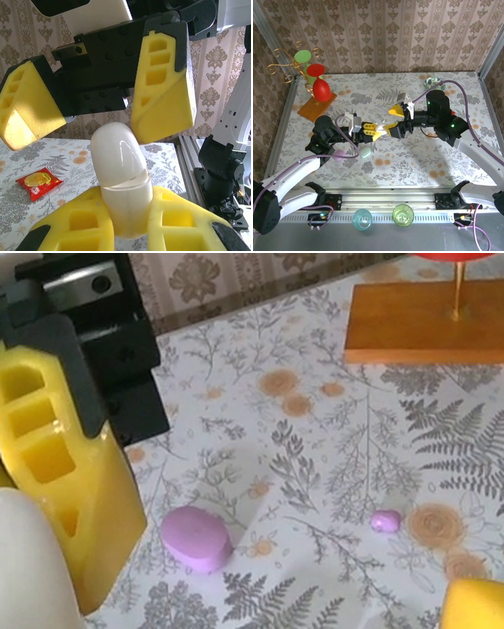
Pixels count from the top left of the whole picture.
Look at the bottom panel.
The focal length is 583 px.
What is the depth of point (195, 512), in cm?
46.3
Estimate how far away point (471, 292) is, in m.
0.603
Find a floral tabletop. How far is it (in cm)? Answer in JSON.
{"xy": [305, 422], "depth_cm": 54.6}
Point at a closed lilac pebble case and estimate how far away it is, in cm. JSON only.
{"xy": [197, 538], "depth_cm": 44.5}
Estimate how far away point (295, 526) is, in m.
0.464
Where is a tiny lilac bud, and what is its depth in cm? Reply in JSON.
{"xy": [385, 521], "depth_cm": 43.4}
